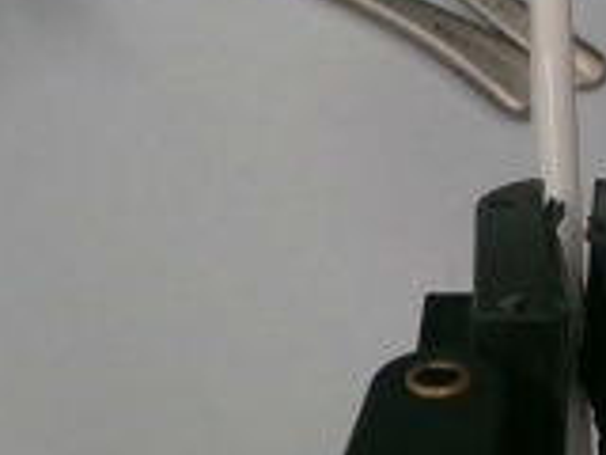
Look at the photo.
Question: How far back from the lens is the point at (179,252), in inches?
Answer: I'd estimate 8.9 in.

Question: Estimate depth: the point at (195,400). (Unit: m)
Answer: 0.205 m, roughly.

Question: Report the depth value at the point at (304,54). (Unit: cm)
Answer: About 24.4 cm from the camera.

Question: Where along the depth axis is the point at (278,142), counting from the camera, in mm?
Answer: It's 232 mm away.

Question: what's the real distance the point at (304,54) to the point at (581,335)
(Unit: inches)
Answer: It comes to 6.8 in.

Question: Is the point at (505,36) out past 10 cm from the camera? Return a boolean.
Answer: true

